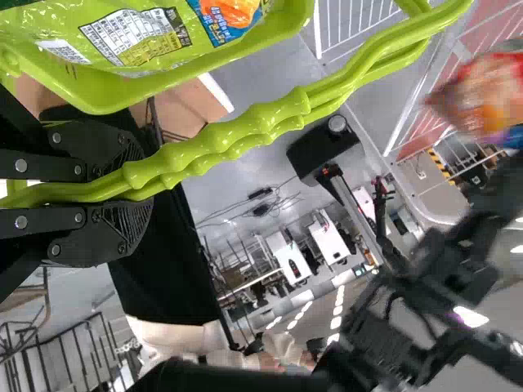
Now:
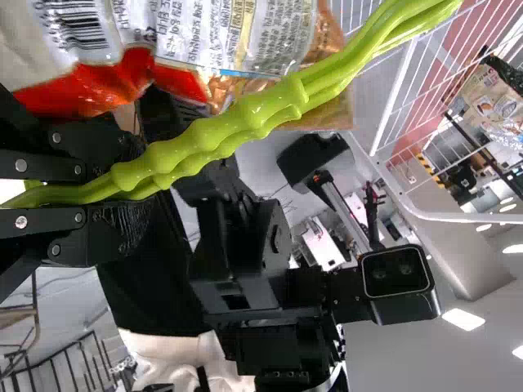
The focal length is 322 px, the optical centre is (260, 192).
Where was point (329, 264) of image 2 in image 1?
[334, 256]
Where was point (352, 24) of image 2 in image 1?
[371, 19]
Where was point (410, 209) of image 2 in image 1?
[421, 211]
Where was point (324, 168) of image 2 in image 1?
[333, 161]
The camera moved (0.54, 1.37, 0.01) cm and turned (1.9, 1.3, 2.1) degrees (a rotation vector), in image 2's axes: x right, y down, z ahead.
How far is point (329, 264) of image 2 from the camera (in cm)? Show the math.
Same point in image 1: (334, 256)
Lens distortion: small
With the camera's turn undone = (334, 256) rotated by (-1.9, -1.3, -2.1) degrees = (329, 264)
Disparity in x = 329 - 329 = 0 px, too small to triangulate
Depth by eye ≈ 588.3 cm
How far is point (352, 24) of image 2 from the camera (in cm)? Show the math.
Same point in image 1: (371, 19)
Lens distortion: small
With the camera's turn undone = (371, 19) rotated by (-1.9, -1.3, -2.1) degrees = (355, 30)
Disparity in y = 30 - 24 = 6 px, too small to triangulate
Depth by eye ≈ 69.8 cm
